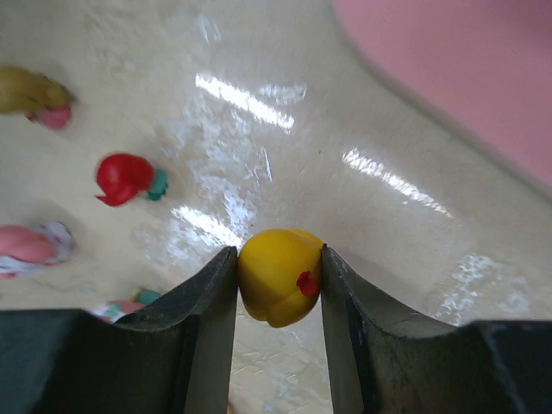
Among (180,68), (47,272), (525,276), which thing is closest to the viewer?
(525,276)

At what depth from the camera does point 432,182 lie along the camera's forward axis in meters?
0.213

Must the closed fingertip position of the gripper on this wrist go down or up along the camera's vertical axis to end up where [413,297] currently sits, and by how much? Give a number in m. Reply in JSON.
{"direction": "down", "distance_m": 0.037}

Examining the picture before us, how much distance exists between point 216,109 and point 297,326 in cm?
16.3

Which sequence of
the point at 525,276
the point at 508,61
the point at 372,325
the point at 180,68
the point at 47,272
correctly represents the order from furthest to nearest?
the point at 47,272 > the point at 180,68 > the point at 525,276 > the point at 508,61 > the point at 372,325

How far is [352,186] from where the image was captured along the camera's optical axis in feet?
0.733

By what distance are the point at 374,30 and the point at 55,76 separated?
0.810 ft

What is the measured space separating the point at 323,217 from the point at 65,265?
0.215 meters

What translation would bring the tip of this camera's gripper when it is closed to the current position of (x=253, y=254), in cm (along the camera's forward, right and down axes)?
(-1.9, -1.0, -0.2)

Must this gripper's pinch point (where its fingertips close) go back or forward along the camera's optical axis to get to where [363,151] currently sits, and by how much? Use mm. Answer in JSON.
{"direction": "forward", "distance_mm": 71}

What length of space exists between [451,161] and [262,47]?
146mm

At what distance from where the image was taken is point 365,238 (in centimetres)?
22.4

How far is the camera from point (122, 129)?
25.8cm

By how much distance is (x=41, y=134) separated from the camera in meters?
0.274

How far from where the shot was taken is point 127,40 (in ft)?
0.831

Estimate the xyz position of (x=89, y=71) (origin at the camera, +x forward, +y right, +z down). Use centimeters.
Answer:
(26.1, -15.1, -11.0)

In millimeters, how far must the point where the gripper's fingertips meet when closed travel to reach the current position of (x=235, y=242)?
99

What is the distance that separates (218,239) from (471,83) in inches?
7.26

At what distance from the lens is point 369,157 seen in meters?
0.220

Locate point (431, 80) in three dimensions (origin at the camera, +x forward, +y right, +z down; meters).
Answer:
(0.185, 0.082, -0.072)

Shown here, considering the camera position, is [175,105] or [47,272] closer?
[175,105]

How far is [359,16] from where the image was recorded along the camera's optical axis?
0.191m

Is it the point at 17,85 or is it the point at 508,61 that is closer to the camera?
the point at 508,61

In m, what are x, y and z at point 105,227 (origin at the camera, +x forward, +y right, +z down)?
(0.266, -0.140, 0.012)

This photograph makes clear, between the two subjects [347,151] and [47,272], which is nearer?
[347,151]

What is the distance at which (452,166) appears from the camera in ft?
0.688

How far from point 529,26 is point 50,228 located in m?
0.343
